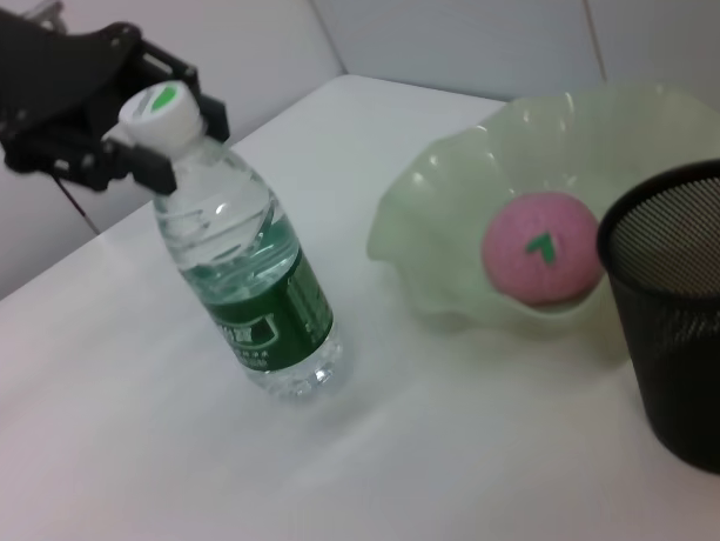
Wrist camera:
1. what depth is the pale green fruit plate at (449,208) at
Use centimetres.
That's 49.6 centimetres.
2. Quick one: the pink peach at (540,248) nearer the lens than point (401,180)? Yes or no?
Yes
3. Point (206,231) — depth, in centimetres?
Point (206,231) sits about 34.3 centimetres away.
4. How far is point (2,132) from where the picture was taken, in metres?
Close to 0.314 metres.
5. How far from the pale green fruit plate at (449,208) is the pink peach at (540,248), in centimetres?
My estimate is 11.9 centimetres.
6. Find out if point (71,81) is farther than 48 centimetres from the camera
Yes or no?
No
